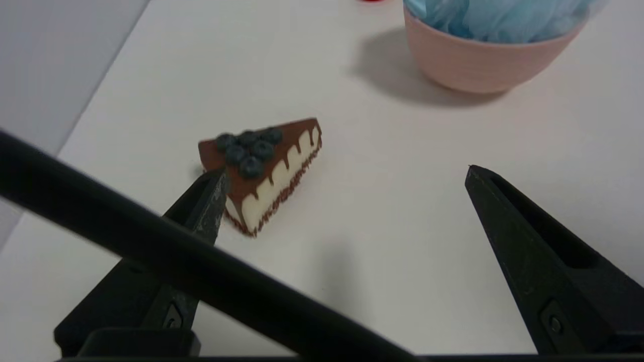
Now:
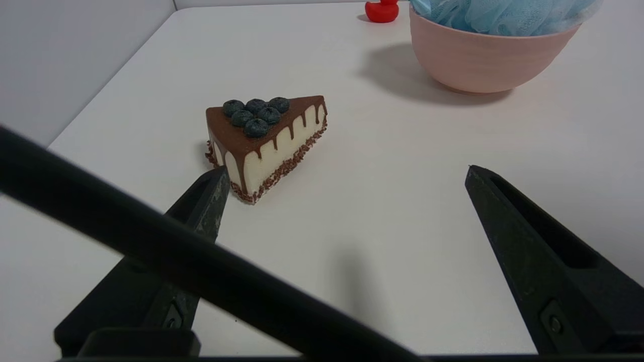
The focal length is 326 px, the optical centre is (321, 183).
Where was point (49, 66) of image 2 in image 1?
[30, 94]
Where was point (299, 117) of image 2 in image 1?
[293, 147]
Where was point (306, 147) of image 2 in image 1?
[302, 170]
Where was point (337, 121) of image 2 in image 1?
[332, 133]
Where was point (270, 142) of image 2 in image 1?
[266, 179]
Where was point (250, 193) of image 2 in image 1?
[251, 229]
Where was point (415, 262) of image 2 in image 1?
[413, 295]
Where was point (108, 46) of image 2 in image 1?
[88, 54]
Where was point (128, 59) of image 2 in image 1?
[110, 64]
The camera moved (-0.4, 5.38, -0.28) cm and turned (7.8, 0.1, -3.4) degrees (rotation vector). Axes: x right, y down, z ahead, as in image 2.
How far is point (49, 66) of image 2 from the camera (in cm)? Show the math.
In image 1: (30, 94)
Lens distortion: small
Corrected for the turn = (30, 94) rotated by (-7.8, -0.1, 3.4) degrees = (42, 124)
Shift in y = 124 - 66 = 58 px
Pixels from centre = 124 - 183 = -59 px
Depth = (focal length × move down - pixels from centre × move ahead) / shift = (326 × 5.38 - (-59) × (-0.28)) / 58 = (1753.88 - 16.52) / 58 = 1737.36 / 58 = 30.0 cm
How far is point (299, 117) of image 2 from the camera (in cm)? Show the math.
In image 1: (293, 147)
Lens distortion: small
Corrected for the turn = (293, 147) rotated by (-7.8, -0.1, 3.4) degrees = (293, 190)
Shift in y = 190 - 117 = 73 px
Pixels from centre = 190 - 183 = 7 px
Depth = (focal length × move down - pixels from centre × move ahead) / shift = (326 × 5.38 - 7 × (-0.28)) / 73 = (1753.88 - (-1.96)) / 73 = 1755.84 / 73 = 24.1 cm
